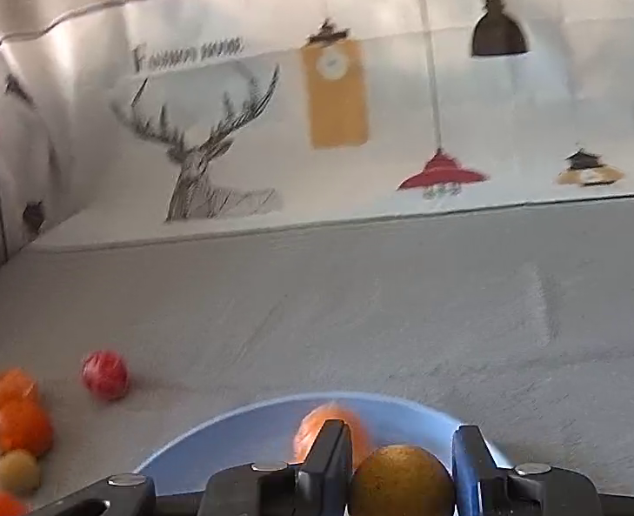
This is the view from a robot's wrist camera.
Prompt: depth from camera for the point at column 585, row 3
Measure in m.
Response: 0.563

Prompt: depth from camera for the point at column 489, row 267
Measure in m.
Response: 0.452

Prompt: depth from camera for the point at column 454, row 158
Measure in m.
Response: 0.607

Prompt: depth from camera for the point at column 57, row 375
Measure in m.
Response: 0.441

